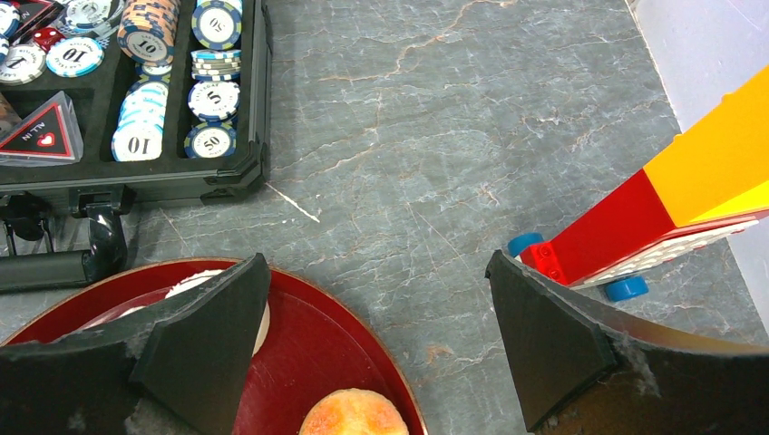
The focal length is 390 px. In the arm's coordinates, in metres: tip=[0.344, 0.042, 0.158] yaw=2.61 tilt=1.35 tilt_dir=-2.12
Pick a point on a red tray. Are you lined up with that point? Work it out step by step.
Red tray: pixel (321, 355)
Going straight down, the gripper lands at: (370, 325)
Offset right in the image ≈ -0.033 m
Offset up in the image ≈ -0.017 m
Image right, in the arm's axes = (cos(yaw), sin(yaw)) = (cos(2.61), sin(2.61)) = (-0.862, 0.507)
Image up, in the arm's axes = (-sin(yaw), cos(yaw)) = (-0.507, -0.862)
Move = offset right * image right + offset up * image up = -0.033 * (-0.862, 0.507) + (-0.017) * (-0.507, -0.862) = (0.037, -0.002) m
New position = tip + move = (0.344, 0.042) + (0.037, -0.002) = (0.381, 0.040) m
Distance to move = sqrt(0.037^2 + (-0.002)^2) = 0.037 m
Lined up (within 0.02 m)? 0.037 >= 0.02, so no
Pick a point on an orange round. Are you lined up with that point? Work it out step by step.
Orange round: pixel (354, 411)
Going straight down, the gripper lands at: (370, 325)
Offset right in the image ≈ -0.009 m
Offset up in the image ≈ -0.052 m
Image right, in the arm's axes = (cos(yaw), sin(yaw)) = (cos(2.61), sin(2.61)) = (-0.862, 0.507)
Image up, in the arm's axes = (-sin(yaw), cos(yaw)) = (-0.507, -0.862)
Move = offset right * image right + offset up * image up = -0.009 * (-0.862, 0.507) + (-0.052) * (-0.507, -0.862) = (0.034, 0.040) m
New position = tip + move = (0.344, 0.042) + (0.034, 0.040) = (0.378, 0.082) m
Distance to move = sqrt(0.034^2 + 0.040^2) = 0.052 m
Lined up (within 0.02 m)? 0.052 >= 0.02, so no
